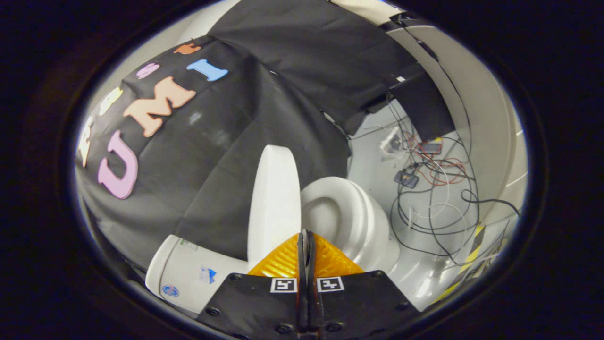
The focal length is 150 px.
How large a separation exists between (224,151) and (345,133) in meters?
0.84

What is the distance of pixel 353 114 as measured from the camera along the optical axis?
0.99m

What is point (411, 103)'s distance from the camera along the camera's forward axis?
0.41 metres

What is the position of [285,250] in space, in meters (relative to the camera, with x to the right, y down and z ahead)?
(-0.016, 0.066, 0.107)

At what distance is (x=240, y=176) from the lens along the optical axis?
0.65 metres

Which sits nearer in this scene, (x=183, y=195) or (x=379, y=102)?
(x=183, y=195)

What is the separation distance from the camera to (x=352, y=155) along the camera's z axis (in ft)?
3.21

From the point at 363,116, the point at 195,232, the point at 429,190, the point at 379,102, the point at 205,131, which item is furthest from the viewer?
the point at 363,116

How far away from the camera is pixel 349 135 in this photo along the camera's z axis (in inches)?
43.12

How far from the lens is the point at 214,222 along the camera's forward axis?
21.50 inches

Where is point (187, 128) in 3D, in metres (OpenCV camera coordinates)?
(-0.524, -0.241, 0.504)

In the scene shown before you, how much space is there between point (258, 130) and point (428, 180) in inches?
31.96

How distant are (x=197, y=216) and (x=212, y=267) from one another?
28.4 centimetres

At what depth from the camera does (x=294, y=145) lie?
84.1cm

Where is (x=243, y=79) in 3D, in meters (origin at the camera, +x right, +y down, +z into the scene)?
(-0.361, -0.650, 0.681)

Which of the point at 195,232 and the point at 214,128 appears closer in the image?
the point at 195,232

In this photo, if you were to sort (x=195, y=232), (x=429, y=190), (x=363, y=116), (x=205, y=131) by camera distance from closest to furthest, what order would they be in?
1. (x=429, y=190)
2. (x=195, y=232)
3. (x=205, y=131)
4. (x=363, y=116)

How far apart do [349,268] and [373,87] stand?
110.2 centimetres

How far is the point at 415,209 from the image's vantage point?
1.423 ft

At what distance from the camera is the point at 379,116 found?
896 mm

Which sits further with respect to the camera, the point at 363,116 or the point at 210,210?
the point at 363,116

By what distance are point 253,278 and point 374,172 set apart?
2.529 ft

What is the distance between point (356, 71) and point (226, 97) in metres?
0.80
